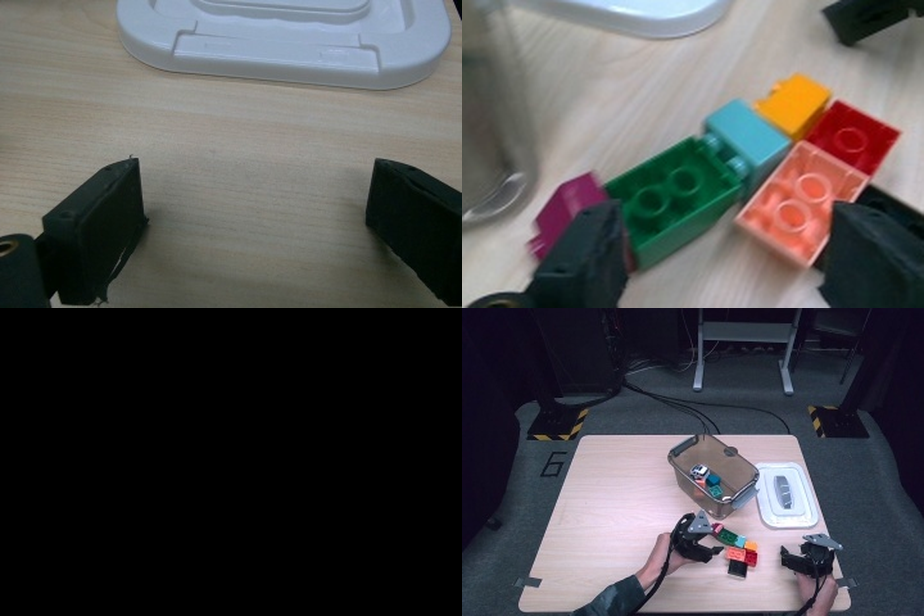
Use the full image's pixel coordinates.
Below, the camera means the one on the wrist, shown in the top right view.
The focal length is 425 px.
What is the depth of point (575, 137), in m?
0.209
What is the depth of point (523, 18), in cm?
25.5
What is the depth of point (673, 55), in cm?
23.9
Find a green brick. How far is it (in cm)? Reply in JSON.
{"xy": [673, 194], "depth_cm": 16.5}
